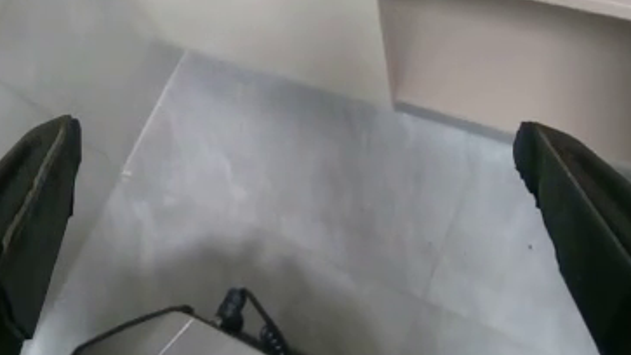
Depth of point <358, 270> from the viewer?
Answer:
87.6 cm
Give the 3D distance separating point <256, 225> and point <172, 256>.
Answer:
15.6 cm
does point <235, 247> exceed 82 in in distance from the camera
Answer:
no
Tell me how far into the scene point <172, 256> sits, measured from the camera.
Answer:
95.1 cm
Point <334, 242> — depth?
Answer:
89.6 cm
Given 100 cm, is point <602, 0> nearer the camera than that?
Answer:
yes
